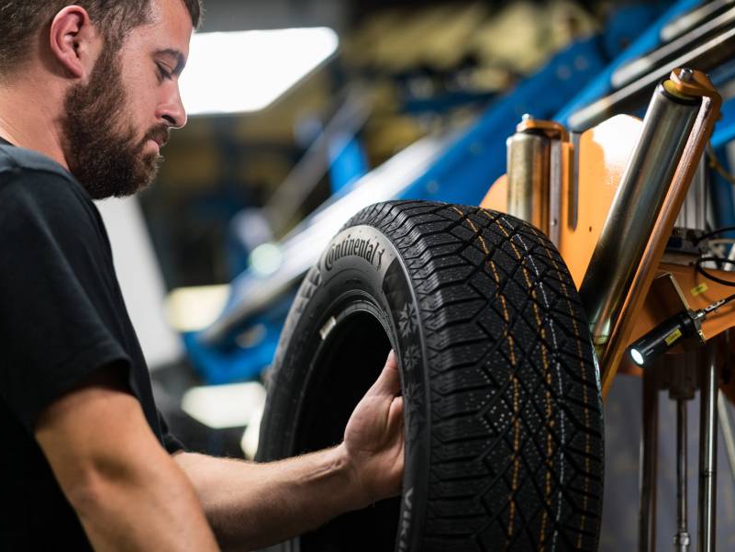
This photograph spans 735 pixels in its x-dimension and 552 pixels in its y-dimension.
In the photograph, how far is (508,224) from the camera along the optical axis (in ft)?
4.25

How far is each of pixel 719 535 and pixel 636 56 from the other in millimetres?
1117

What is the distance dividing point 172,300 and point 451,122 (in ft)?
12.0

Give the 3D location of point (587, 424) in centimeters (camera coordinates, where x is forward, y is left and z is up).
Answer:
(115, -25, -17)

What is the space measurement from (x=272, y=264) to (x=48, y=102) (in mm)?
3027

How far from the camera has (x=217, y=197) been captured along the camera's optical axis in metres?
8.74

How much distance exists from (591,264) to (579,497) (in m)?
0.34

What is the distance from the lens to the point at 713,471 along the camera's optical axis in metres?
1.53

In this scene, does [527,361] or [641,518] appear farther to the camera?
[641,518]

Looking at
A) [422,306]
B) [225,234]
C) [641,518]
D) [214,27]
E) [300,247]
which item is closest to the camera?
[422,306]

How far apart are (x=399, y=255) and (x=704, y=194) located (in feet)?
2.52

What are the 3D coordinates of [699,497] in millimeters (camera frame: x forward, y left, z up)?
(1566, -516, -344)

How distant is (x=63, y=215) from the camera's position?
3.32ft

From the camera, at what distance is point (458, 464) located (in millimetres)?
1105

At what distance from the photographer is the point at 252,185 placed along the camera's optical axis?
373 inches

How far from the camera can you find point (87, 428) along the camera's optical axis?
3.13ft

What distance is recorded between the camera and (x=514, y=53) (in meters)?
6.76

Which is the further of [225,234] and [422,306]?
[225,234]

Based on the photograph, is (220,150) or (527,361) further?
(220,150)

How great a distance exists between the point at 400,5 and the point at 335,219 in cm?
394

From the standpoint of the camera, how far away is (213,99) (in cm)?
775

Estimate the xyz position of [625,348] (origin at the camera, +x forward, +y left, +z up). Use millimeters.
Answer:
(1335, -342, -96)

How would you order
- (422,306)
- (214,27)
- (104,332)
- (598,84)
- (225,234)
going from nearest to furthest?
(104,332), (422,306), (598,84), (214,27), (225,234)
